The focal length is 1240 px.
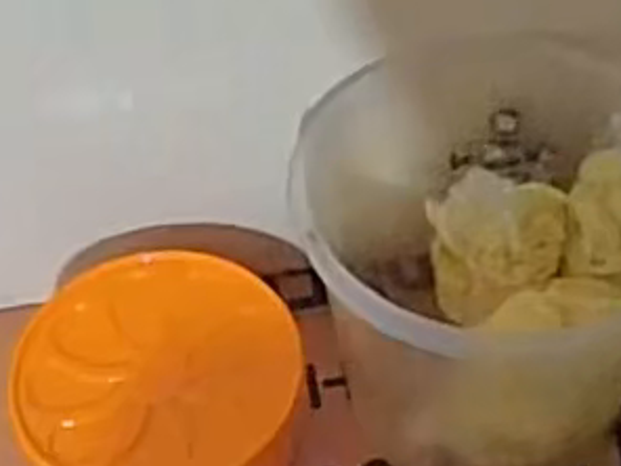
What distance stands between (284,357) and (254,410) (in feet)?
0.139

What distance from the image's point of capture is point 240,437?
80.8 cm

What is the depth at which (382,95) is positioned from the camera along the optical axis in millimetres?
869

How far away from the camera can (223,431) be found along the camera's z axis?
80.9cm

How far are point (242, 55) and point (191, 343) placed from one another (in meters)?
0.197

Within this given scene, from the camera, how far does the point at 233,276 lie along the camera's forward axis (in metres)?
0.871

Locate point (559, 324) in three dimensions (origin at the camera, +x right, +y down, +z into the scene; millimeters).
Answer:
(153, 56, 762)

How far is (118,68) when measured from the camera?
2.738 feet

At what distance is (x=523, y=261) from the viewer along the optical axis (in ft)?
2.699

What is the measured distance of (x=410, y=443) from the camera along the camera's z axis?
89.0 cm

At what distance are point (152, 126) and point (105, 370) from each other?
0.548ft

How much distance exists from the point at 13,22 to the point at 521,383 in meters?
0.416

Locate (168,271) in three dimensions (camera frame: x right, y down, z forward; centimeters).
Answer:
(-9.9, 2.7, 87.4)

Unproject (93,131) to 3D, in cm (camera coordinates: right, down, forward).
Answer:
(-14.9, -6.9, 85.9)

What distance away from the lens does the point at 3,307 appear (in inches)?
38.59

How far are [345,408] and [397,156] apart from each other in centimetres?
18.9

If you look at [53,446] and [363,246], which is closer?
[53,446]

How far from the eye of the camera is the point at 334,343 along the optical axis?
94.0cm

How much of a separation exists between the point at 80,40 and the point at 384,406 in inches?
13.21

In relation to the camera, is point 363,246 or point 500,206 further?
point 363,246
